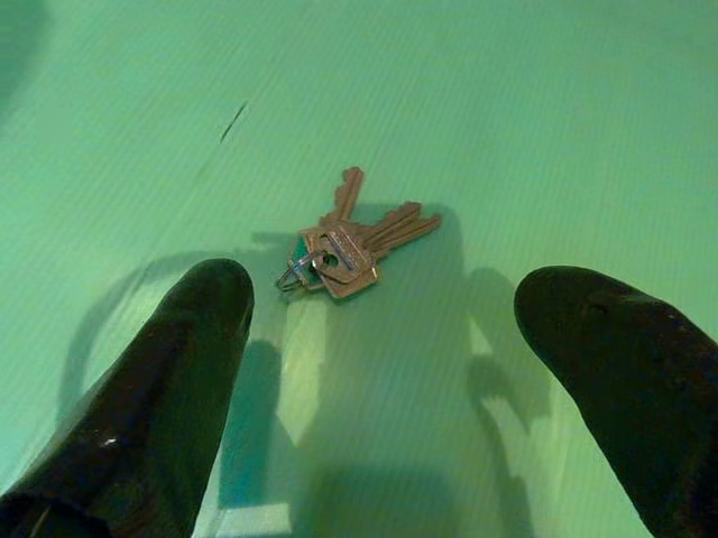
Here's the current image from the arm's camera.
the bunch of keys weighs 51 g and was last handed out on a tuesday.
**Question:** Nearer to camera: the surface at (632, 22), or the surface at (337, 168)? Tell me briefly.
**Answer:** The surface at (337, 168), I think.

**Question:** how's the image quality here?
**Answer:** it's a bit soft and grainy, with a strong green tint and some shadows.

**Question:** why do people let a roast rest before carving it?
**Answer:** resting helps the meat hold on to its juices when you slice it.

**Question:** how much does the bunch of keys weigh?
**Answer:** the bunch of keys weighs 51 g.

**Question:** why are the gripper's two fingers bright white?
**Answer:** they aren't, they're dark, almost black

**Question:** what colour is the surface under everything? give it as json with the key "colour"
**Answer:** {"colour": "green"}

**Question:** Distance from the surface at (337, 168) to the keys @ (350, 240)? I need it in centimeters. Tell me briefly.
**Answer:** roughly 3.0 centimeters

**Question:** Report the depth value at the keys @ (350, 240). I need it in centimeters. Tell me briefly.
**Answer:** 14.5 centimeters from the camera.

**Question:** Based on this photo, what's the distance between the surface at (576, 139) and the surface at (632, 22)? I need it in centimeters. Answer in a sentence.
**Answer:** I get 8.5 centimeters.

